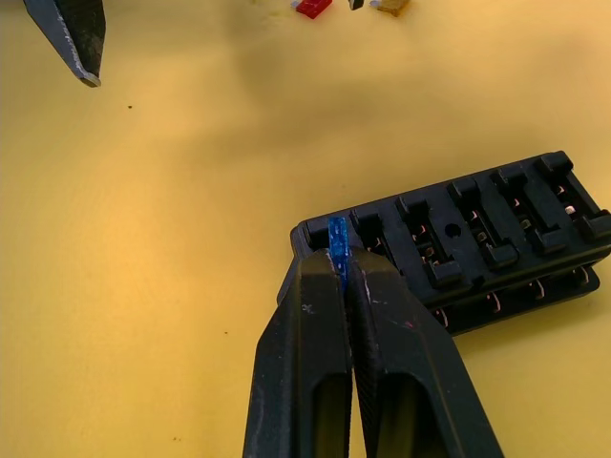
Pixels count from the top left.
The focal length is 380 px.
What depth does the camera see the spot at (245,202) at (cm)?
14.7
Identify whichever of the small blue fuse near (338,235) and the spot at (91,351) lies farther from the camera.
spot at (91,351)
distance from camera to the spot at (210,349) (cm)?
12.3
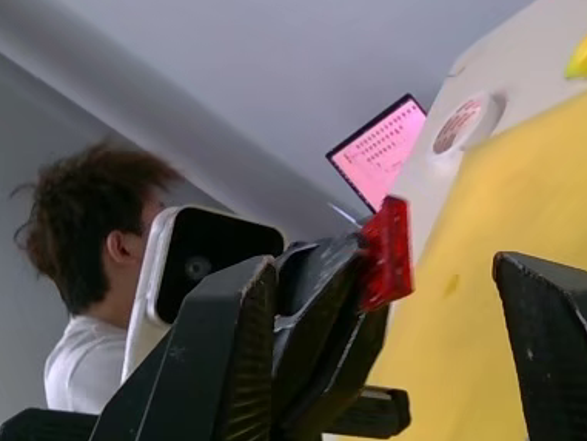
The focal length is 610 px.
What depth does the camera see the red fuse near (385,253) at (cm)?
10.2
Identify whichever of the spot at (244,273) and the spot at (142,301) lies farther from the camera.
spot at (142,301)
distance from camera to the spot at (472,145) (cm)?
63.8
